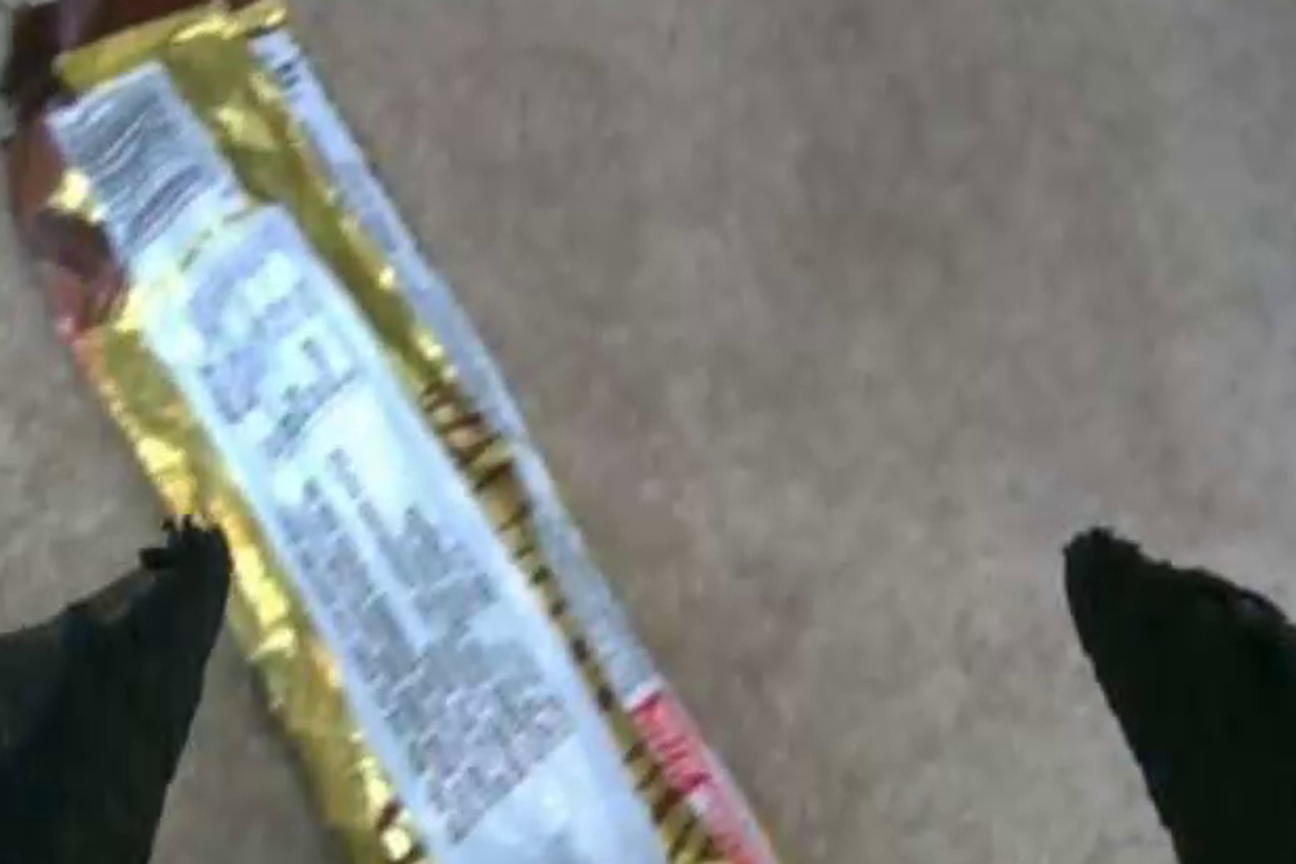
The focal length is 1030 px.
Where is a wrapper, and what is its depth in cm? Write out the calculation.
Pixel: (399, 544)
Opposite edges: (241, 639), (544, 464)
Size in pixels = sqrt((544 - 241)**2 + (639 - 464)**2) = 350 px
Real size ~ 6.3 cm
Depth = focal length * real size / size in pixels = 1030 * 6.3 / 350 = 18.5 cm
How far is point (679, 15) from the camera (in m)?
0.287
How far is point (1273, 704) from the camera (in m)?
0.089
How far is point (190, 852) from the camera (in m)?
0.167
